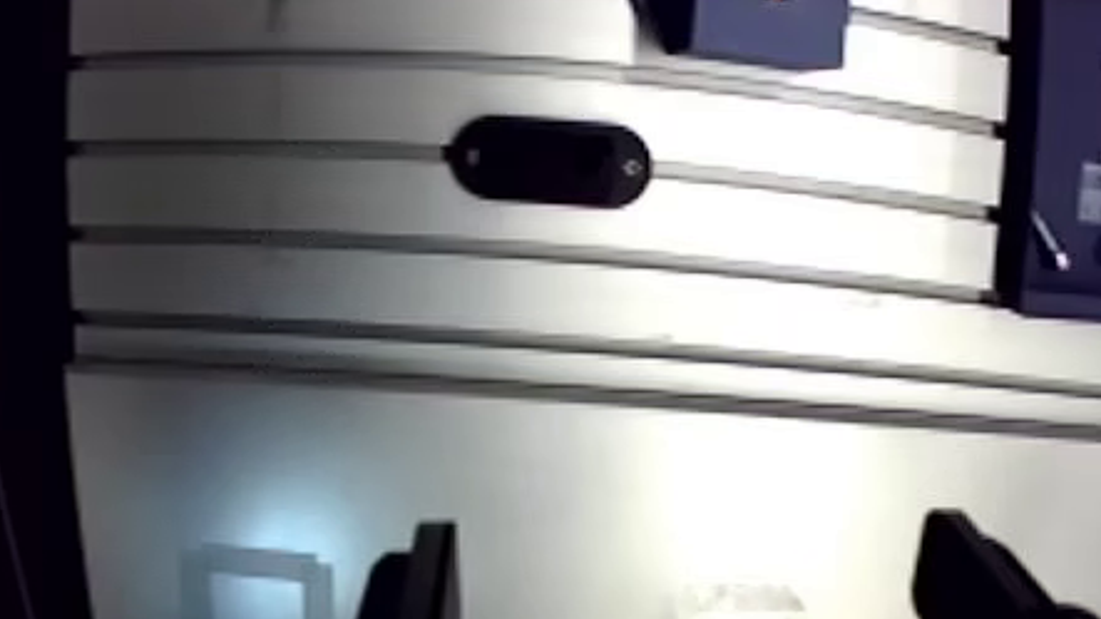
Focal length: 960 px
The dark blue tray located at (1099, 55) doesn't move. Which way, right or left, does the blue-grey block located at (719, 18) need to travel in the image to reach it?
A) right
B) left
A) right
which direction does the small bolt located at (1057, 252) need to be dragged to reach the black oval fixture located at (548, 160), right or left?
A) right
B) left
B) left
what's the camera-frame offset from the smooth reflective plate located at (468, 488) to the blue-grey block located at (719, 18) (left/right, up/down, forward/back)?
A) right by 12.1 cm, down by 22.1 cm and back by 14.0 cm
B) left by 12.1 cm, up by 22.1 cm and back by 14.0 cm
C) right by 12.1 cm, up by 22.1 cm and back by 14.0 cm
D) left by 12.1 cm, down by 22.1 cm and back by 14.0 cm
C) right by 12.1 cm, up by 22.1 cm and back by 14.0 cm
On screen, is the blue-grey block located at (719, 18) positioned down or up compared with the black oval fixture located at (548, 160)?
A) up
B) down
A) up
